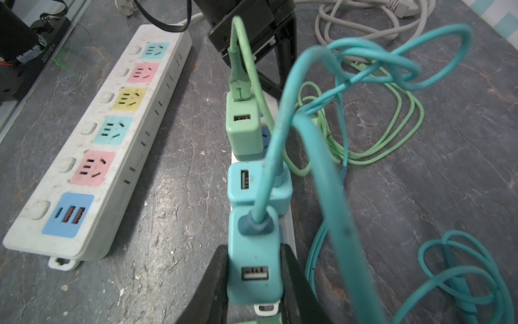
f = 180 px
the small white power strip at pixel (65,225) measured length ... 0.29 meters.
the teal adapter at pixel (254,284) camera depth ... 0.08 meters.
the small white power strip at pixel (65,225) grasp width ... 0.09 meters.
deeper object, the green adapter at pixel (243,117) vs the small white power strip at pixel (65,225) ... The small white power strip.
